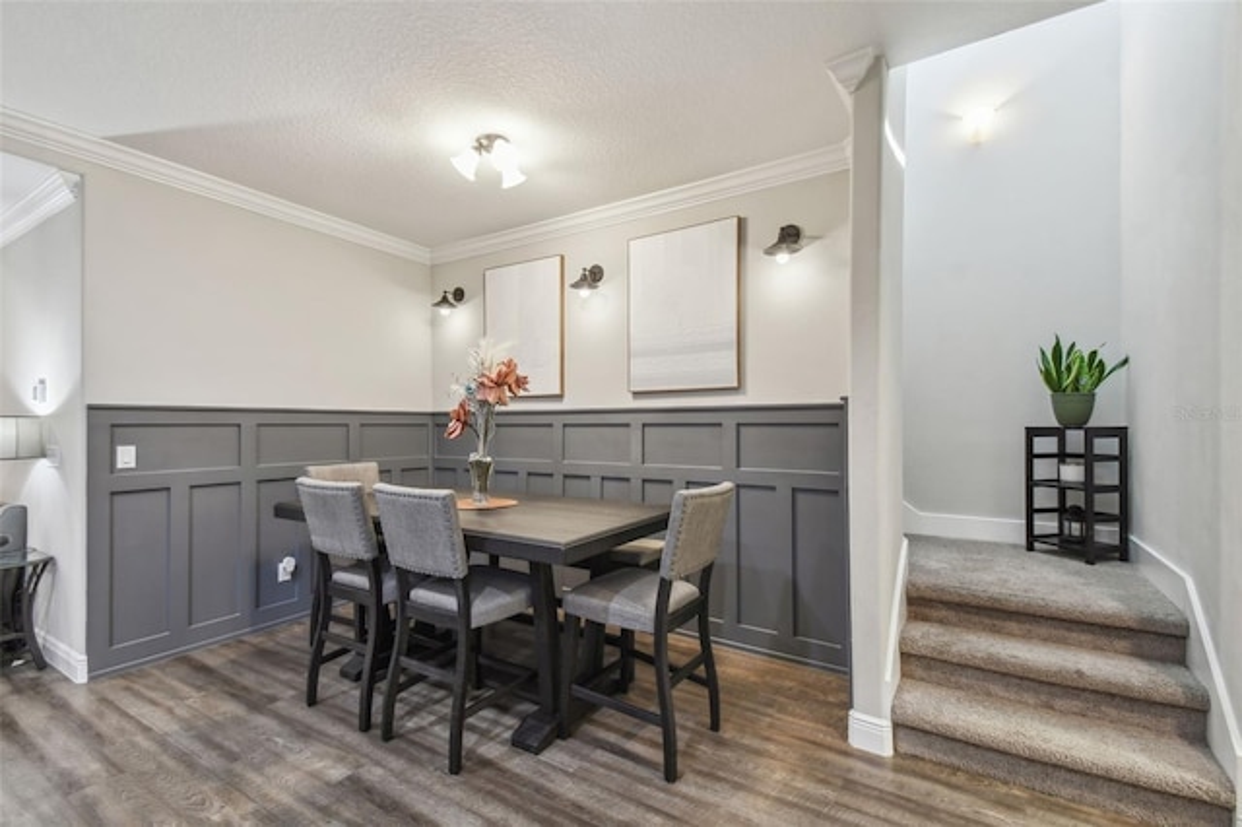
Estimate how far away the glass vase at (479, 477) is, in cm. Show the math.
Endpoints: (480, 454), (480, 503)
True span ≈ 23.9 cm
Span in pixels = 503 - 454 = 49 px
Focal length ≈ 570 px
Distance = focal length · true span / span in pixels = 570 · 23.9 / 49 = 278.0 cm
